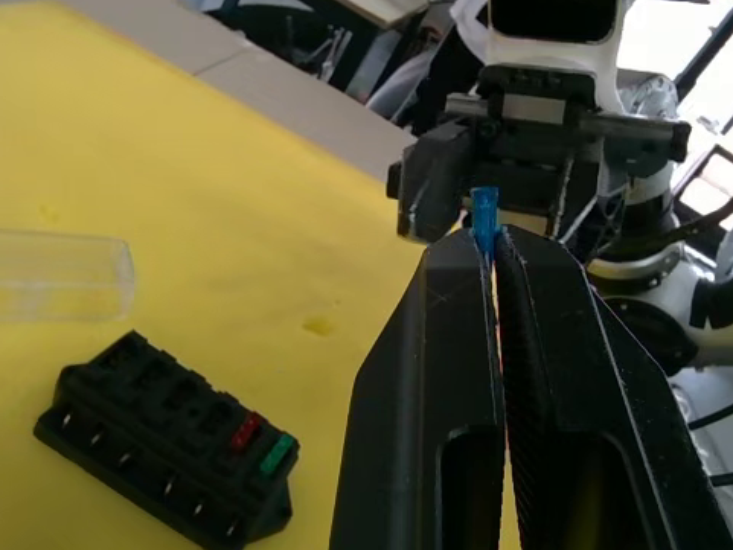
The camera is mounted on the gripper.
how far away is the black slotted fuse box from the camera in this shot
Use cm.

It's about 21.6 centimeters away.

